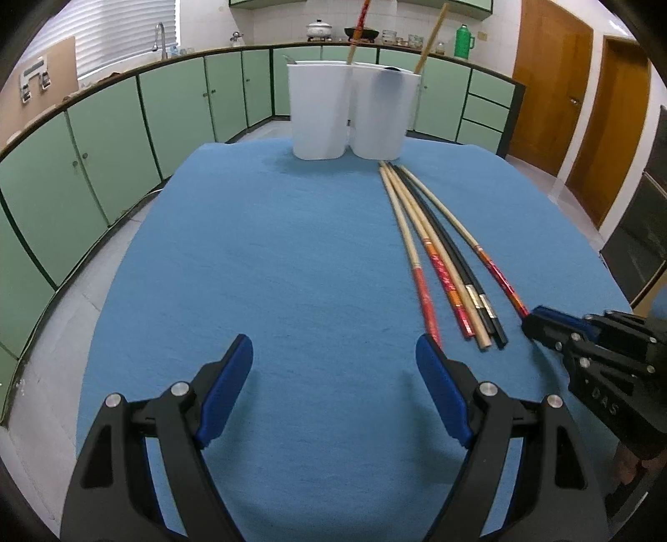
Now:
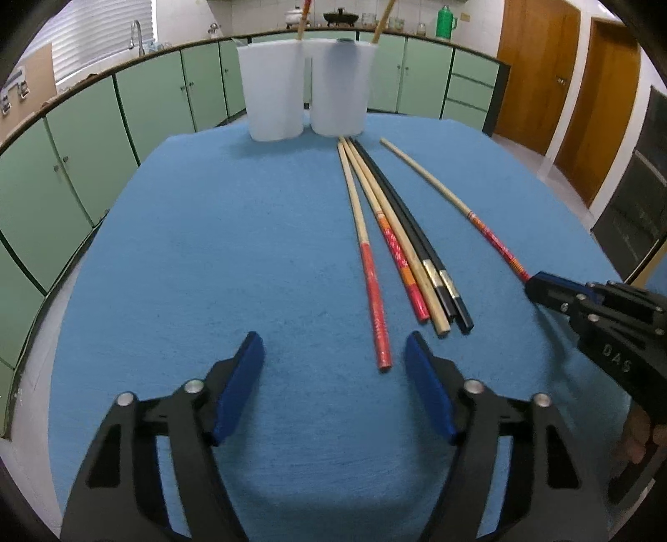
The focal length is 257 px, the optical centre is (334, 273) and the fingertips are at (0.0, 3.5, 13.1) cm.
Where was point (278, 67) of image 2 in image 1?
[327, 89]
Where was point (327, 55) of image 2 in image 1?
[375, 81]
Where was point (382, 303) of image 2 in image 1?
[435, 322]
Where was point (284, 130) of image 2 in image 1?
[326, 150]
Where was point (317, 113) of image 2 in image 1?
[358, 136]
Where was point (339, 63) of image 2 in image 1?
[385, 90]
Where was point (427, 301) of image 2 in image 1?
[472, 320]
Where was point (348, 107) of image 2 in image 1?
[389, 133]
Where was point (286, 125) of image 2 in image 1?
[329, 146]
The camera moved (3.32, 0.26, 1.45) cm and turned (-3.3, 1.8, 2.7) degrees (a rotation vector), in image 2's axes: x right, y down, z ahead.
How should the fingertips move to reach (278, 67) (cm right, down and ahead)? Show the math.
Same point in image 1: (327, 89)
Lens distortion: too large to triangulate
Depth by eye ≈ 19.1 cm
Right of the camera ≈ -5.7 cm
Down from the camera ≈ -20.7 cm
From the fingertips = (right, down, depth) − fingertips = (-5.7, -20.7, 19.1) − (0.0, 3.5, 13.1) = (-5.7, -24.2, 6.0) cm
Between the fingers? no
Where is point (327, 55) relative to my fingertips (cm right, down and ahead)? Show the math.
Same point in image 1: (375, 81)
Lens distortion: too large to triangulate
Depth by eye ≈ 19.0 cm
Right of the camera ≈ -0.7 cm
Down from the camera ≈ -22.1 cm
From the fingertips = (right, down, depth) − fingertips = (-0.7, -22.1, 19.0) − (0.0, 3.5, 13.1) = (-0.7, -25.6, 5.9) cm
Between the fingers? no
